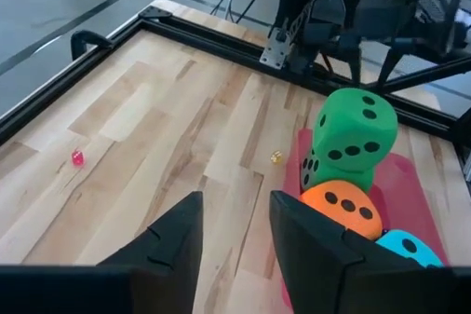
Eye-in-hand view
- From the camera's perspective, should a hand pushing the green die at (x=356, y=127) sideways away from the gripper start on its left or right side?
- Left.
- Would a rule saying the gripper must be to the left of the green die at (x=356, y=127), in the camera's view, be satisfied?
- Yes.
